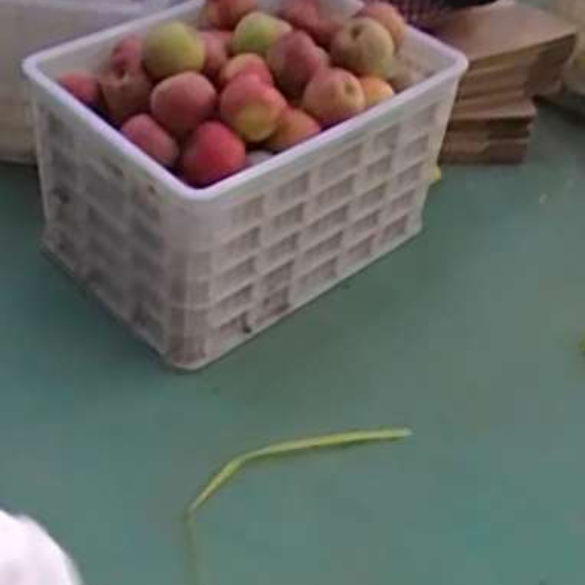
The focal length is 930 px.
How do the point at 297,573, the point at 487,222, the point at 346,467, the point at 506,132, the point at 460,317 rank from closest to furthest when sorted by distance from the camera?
the point at 297,573
the point at 346,467
the point at 460,317
the point at 487,222
the point at 506,132

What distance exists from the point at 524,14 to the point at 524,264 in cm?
45.7

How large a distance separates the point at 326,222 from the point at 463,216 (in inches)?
12.64

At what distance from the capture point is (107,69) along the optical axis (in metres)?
1.19

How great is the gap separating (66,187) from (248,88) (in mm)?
305

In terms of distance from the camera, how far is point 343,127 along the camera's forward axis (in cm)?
112.7

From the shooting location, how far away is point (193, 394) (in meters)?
1.16

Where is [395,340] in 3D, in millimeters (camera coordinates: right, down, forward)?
(139, 65, 1258)

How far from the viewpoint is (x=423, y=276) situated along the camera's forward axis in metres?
1.34

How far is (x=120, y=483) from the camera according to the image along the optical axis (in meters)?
1.11

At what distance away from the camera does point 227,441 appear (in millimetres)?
1101

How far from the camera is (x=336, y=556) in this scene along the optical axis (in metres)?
1.01

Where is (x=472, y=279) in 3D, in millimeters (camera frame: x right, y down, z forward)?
(259, -19, 1354)

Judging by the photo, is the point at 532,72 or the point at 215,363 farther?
the point at 532,72

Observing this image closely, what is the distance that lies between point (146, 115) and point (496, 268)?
57.7cm

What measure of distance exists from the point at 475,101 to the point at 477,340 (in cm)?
46.2

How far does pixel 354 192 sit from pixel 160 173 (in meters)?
0.30

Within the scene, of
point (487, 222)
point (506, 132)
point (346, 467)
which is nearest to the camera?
point (346, 467)

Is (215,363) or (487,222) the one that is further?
(487,222)

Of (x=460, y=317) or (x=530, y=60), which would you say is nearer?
(x=460, y=317)

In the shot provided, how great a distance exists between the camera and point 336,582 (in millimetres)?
987

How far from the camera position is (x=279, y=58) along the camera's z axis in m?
1.17

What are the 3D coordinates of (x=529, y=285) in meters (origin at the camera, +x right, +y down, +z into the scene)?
(0.342, -0.010, 1.361)
